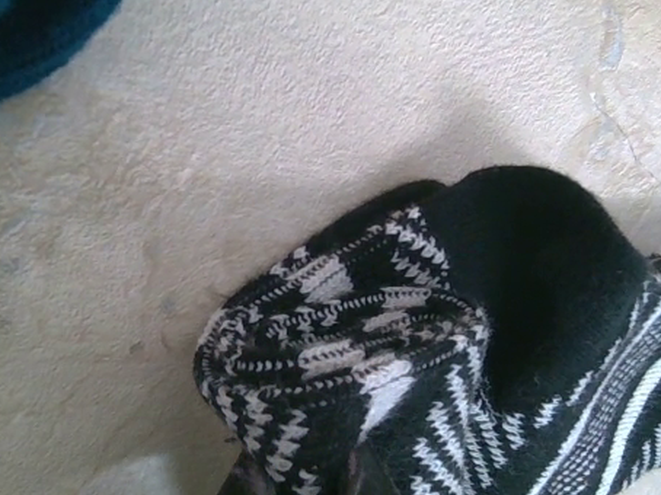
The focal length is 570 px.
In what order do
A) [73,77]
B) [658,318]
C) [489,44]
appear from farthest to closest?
[658,318] → [489,44] → [73,77]

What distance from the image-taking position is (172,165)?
86 millimetres

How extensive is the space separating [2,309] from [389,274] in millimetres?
61

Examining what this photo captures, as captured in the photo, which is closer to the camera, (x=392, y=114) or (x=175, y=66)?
(x=175, y=66)

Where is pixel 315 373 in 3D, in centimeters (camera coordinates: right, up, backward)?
(-0.2, -1.7, -7.6)

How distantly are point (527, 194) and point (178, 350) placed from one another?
6.6 cm

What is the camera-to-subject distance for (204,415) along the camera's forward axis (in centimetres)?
10.0

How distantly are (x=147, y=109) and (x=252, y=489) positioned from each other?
55 mm

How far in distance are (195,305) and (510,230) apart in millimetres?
56

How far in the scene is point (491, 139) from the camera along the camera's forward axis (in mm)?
123

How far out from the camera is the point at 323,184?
4.03 inches

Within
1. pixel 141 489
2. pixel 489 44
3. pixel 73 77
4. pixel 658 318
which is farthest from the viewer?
pixel 658 318

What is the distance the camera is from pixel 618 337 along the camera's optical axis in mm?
100

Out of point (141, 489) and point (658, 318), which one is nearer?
point (141, 489)

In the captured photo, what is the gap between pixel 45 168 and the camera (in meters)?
0.08

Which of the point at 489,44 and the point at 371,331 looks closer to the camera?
the point at 371,331

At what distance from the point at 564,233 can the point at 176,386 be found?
70 millimetres

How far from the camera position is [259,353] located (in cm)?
8.3

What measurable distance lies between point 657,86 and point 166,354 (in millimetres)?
141

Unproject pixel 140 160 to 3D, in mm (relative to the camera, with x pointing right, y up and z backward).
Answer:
(-28, 13, -83)

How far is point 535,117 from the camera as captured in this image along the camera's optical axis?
129 millimetres

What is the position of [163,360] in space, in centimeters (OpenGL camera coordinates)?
(-2.8, -1.9, -9.3)

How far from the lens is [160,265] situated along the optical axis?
8.9 cm
